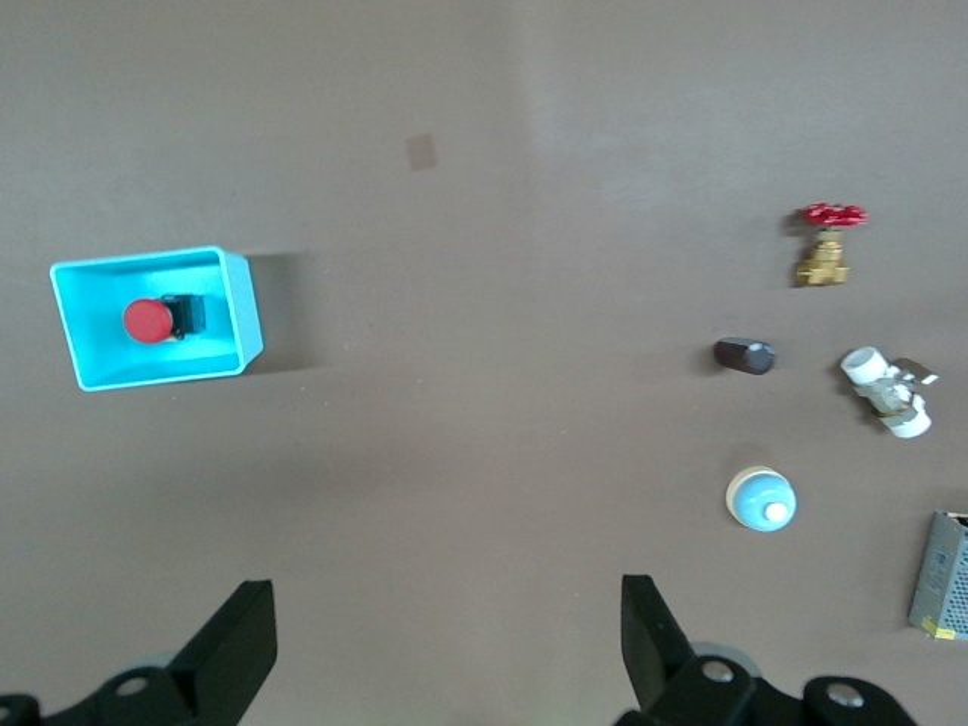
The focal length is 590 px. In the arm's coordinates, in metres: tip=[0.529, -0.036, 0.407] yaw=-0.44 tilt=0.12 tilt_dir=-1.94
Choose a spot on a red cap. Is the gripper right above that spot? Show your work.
Red cap: at (148, 321)
Spot straight below the gripper: (474, 347)
Gap right in the image ≈ -0.267 m
Gap up in the image ≈ 0.043 m
Image right, in the arm's axes = (cos(yaw), sin(yaw)) = (cos(-0.44), sin(-0.44)) = (0.905, -0.426)
Image up, in the arm's axes = (-sin(yaw), cos(yaw)) = (0.426, 0.905)
Move = gap right × image right + gap up × image up = -0.267 × (0.905, -0.426) + 0.043 × (0.426, 0.905) = (-0.223, 0.153) m
New position = tip + move = (0.529, -0.036) + (-0.223, 0.153) = (0.306, 0.117) m
Distance to move = √((-0.223)² + 0.153²) = 0.270 m
Lined up (within 0.02 m)? 0.270 ≥ 0.02, so no
